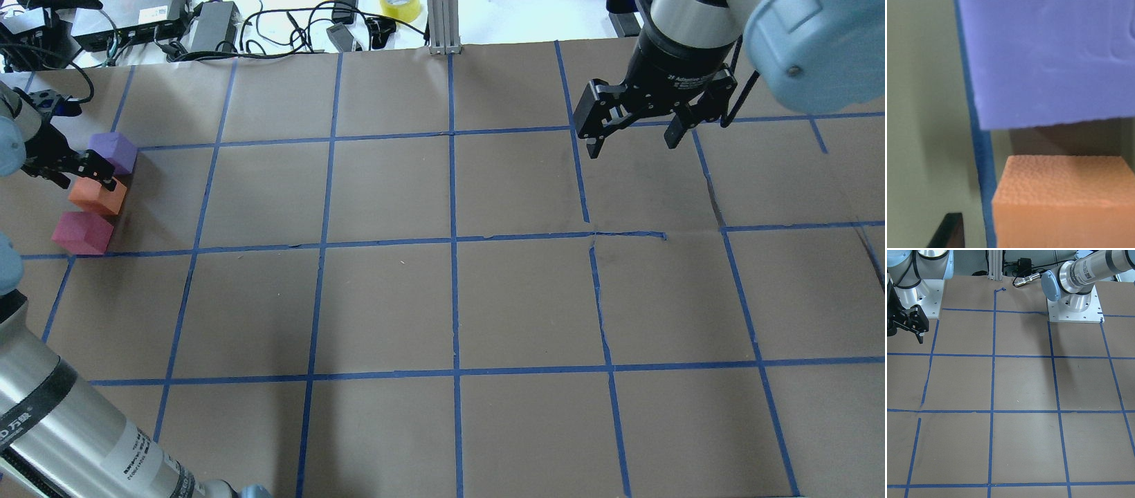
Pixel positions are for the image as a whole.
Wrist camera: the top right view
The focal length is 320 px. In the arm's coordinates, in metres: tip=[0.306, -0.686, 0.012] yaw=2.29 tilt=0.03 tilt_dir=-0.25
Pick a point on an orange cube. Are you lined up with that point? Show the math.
Orange cube: pixel (1073, 231)
Spot straight below the gripper: (1060, 218)
Gap right in the picture ~ 0.003 m
Gap up in the picture ~ 0.014 m (measured in the arm's xy plane; from this camera angle, the point appears below the landing spot)
Picture right, in the arm's axes = (cos(yaw), sin(yaw)) = (cos(2.29), sin(2.29)) = (-0.659, 0.752)
Picture up, in the arm's axes = (-sin(yaw), cos(yaw)) = (-0.752, -0.659)
Move = gap right * picture right + gap up * picture up = 0.003 * (-0.659, 0.752) + 0.014 * (-0.752, -0.659) = (-0.013, -0.007) m
Target = tip + move = (0.306, -0.686) + (-0.013, -0.007) = (0.293, -0.693) m
Length of the move = sqrt((-0.013)**2 + (-0.007)**2) = 0.015 m
Lined up (within 0.02 m)? 0.015 < 0.02, so yes
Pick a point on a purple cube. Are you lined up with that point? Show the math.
Purple cube: pixel (1060, 51)
Spot straight below the gripper: (1060, 218)
Gap right in the picture ~ -0.002 m
Gap up in the picture ~ 0.077 m
Picture right, in the arm's axes = (cos(yaw), sin(yaw)) = (cos(2.29), sin(2.29)) = (-0.659, 0.752)
Picture up, in the arm's axes = (-sin(yaw), cos(yaw)) = (-0.752, -0.659)
Move = gap right * picture right + gap up * picture up = -0.002 * (-0.659, 0.752) + 0.077 * (-0.752, -0.659) = (-0.057, -0.052) m
Target = tip + move = (0.306, -0.686) + (-0.057, -0.052) = (0.249, -0.738) m
Length of the move = sqrt((-0.057)**2 + (-0.052)**2) = 0.077 m
Lined up (within 0.02 m)? 0.077 >= 0.02, so no
